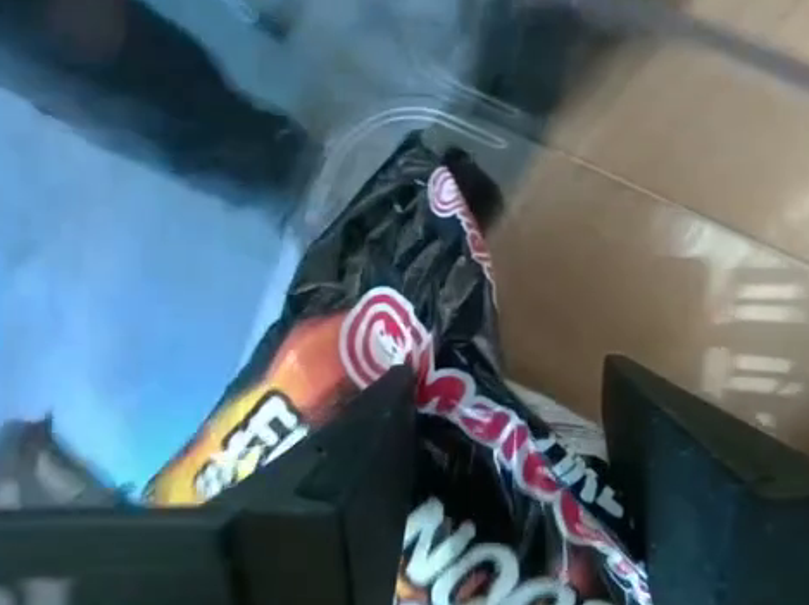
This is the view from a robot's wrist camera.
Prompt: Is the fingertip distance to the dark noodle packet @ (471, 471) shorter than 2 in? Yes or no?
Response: Yes.

